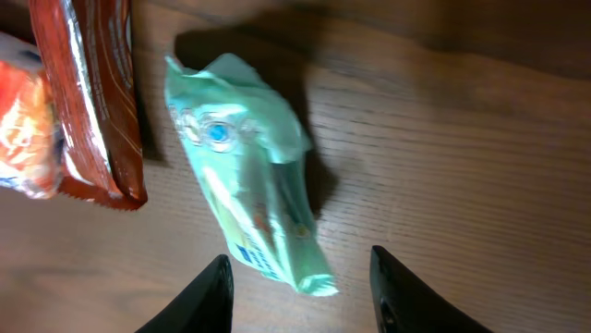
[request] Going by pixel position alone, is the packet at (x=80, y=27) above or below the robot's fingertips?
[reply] In the picture, the packet at (x=80, y=27) is above the robot's fingertips.
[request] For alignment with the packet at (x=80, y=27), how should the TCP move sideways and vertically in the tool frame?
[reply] Shift it 0.08 m left and 0.07 m up.
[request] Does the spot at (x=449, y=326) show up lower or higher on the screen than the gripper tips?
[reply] The spot at (x=449, y=326) is lower in the image.
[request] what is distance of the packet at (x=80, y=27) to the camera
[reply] 0.11 m or so.
